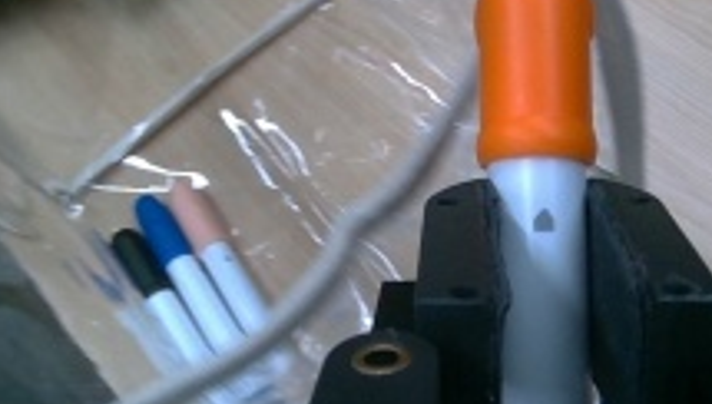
Prompt: how far the marker at <538, 24> from the spot at <147, 273>
Response: The direct distance between the marker at <538, 24> and the spot at <147, 273> works out to 29.3 cm.

Prompt: Could you estimate how far the marker at <538, 24> is from the camera?
Response: Seen from the camera, the marker at <538, 24> lies at a depth of 11.2 cm.

Prompt: How far from the camera would you say the spot at <140, 266> is?
Response: The spot at <140, 266> sits 37.0 cm from the camera.

Prompt: please estimate depth for the spot at <147, 273>
Response: The spot at <147, 273> lies at roughly 36.8 cm from the camera.

Prompt: How far does the spot at <617, 312> lie from the point of view of this shot?
Response: From where the picture was taken, the spot at <617, 312> is about 8.0 cm away.

Prompt: Camera distance of the spot at <246, 256>?
Response: The z-distance from the camera to the spot at <246, 256> is 37.4 cm.

Prompt: Estimate how far from the lens the spot at <309, 137> is.
Response: Seen from the camera, the spot at <309, 137> lies at a depth of 39.5 cm.

Prompt: How much distance separates the camera from the spot at <558, 134>?
Response: The distance between the lens and the spot at <558, 134> is 10.4 cm.

